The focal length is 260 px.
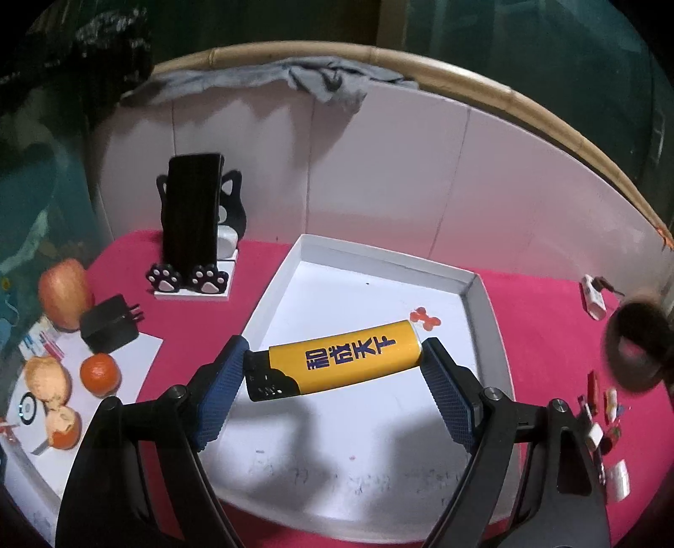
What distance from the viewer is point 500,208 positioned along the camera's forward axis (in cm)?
33.0

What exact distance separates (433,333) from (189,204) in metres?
0.322

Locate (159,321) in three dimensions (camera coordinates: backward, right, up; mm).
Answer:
(-242, -195, -51)

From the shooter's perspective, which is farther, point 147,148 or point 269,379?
point 147,148

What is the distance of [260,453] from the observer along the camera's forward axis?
0.534 ft

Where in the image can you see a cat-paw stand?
(192,222)

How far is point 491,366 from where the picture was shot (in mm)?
228

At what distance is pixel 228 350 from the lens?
3.74 inches

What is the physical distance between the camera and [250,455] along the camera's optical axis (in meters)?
0.160

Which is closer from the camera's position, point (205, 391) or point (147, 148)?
point (205, 391)

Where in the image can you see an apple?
(62,290)

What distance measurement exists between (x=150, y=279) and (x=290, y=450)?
234 mm

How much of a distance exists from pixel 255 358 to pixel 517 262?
0.472 metres

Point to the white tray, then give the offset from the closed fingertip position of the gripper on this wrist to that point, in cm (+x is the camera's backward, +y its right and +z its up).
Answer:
[483, 312], offset (-14.8, 18.5, -1.1)

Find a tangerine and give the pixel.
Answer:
[98,372]

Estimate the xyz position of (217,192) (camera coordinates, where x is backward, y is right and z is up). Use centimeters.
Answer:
(-26.7, -13.4, 9.6)

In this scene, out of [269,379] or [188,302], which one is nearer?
[269,379]

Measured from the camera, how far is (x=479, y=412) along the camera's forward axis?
63 millimetres

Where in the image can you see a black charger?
(109, 329)

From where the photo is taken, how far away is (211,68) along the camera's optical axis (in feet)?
0.751

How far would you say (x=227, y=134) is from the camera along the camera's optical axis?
0.278 metres

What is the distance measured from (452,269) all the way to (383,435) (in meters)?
0.229
